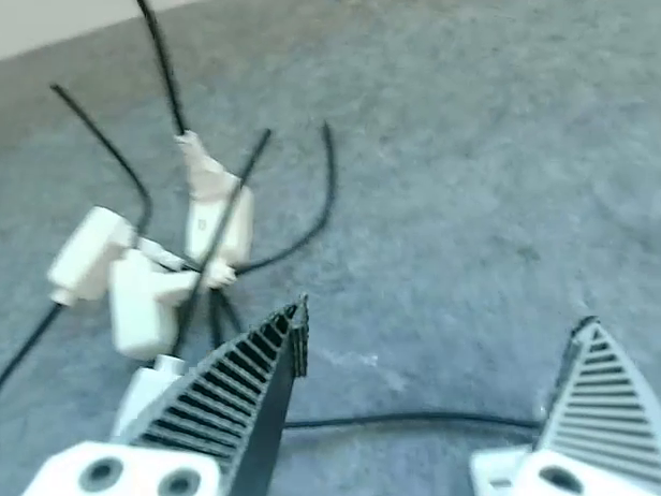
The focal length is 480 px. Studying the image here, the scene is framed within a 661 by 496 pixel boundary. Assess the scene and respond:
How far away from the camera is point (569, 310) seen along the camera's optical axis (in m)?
0.217

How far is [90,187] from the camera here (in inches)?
13.61

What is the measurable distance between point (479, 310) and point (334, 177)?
0.388 ft

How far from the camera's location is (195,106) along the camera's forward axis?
1.206ft

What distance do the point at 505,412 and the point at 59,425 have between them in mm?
220

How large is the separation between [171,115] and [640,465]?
36.4 cm

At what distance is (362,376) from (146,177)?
21.1cm

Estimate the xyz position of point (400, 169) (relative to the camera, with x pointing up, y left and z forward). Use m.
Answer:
(0.046, -0.041, 0.284)

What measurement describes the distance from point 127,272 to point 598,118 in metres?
0.263

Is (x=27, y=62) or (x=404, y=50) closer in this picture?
(x=404, y=50)

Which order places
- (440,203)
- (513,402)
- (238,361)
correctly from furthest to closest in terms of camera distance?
(440,203), (513,402), (238,361)

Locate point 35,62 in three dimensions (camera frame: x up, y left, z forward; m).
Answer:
(0.179, 0.284, 0.465)

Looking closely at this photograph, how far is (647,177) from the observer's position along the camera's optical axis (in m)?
0.241

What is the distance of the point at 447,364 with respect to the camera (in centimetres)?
21.8

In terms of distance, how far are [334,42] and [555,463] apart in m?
0.351

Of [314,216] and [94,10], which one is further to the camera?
[94,10]

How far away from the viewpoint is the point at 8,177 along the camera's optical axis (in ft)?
1.235

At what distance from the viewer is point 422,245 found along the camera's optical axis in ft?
0.831

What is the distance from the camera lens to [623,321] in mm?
209

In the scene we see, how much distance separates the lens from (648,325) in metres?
0.205

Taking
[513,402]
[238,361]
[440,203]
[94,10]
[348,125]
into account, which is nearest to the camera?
[238,361]

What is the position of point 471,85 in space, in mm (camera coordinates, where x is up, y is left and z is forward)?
(102, -88, 307)

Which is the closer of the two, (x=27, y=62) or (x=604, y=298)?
(x=604, y=298)
